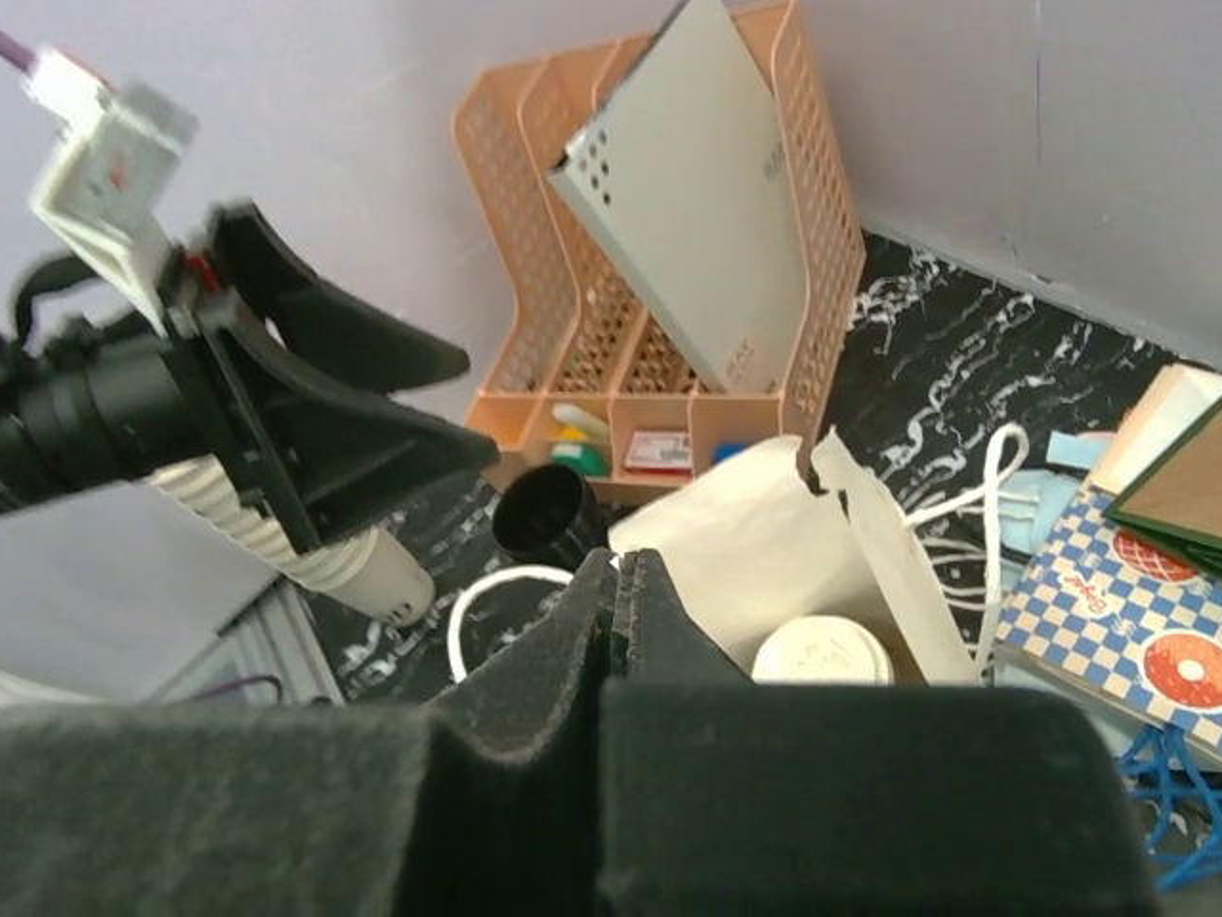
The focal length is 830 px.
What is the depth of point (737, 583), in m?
0.477
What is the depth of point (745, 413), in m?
0.702
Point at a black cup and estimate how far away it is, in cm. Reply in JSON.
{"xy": [547, 514], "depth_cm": 72.5}
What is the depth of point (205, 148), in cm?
68.9
